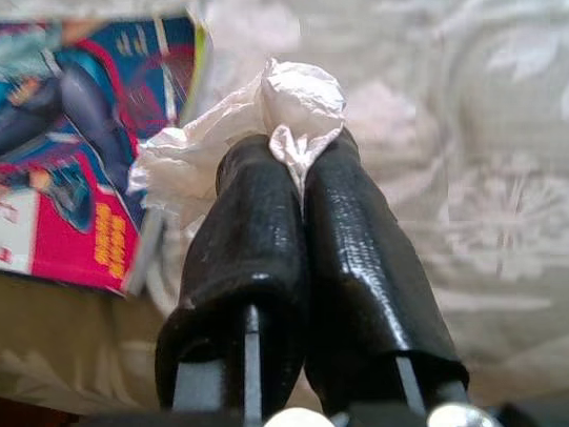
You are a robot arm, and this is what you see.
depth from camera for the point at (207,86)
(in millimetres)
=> approximately 229mm
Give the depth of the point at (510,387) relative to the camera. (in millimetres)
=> approximately 181mm
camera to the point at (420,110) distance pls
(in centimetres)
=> approximately 21.8cm
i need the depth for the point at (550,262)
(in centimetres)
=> approximately 18.3cm
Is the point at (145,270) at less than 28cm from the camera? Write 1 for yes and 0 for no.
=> 1
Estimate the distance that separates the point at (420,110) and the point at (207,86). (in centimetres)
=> approximately 11.5cm
